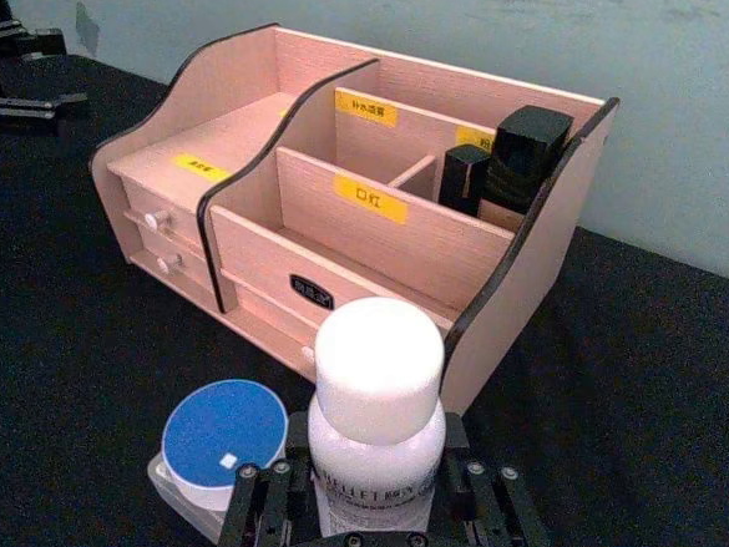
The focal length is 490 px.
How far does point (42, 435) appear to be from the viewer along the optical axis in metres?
0.27

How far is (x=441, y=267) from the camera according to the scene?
271mm

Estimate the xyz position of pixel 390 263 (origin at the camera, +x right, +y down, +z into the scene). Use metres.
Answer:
(0.015, -0.006, 0.295)

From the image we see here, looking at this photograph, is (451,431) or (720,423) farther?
(720,423)

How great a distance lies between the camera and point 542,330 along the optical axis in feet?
1.09

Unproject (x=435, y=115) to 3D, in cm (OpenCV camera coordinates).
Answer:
(4.3, -9.6, 29.7)

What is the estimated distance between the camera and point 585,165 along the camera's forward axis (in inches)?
10.89

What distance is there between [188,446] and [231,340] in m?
0.12

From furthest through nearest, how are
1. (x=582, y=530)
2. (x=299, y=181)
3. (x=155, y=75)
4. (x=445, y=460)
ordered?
(x=155, y=75) → (x=299, y=181) → (x=582, y=530) → (x=445, y=460)

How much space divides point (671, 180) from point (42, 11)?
3.026ft

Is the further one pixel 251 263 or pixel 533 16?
pixel 533 16

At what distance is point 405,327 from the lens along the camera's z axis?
0.12 meters

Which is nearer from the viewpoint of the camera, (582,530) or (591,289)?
(582,530)

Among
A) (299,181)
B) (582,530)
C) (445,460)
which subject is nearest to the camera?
(445,460)

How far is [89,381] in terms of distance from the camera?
0.962 feet

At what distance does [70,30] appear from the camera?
0.76 metres

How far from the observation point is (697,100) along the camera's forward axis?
0.34 meters

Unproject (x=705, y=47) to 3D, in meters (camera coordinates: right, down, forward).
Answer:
(0.223, -0.147, 0.324)

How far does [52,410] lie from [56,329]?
70mm

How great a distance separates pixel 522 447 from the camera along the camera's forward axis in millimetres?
266

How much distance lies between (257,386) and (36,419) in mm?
147

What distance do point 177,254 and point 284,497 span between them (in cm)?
25.6
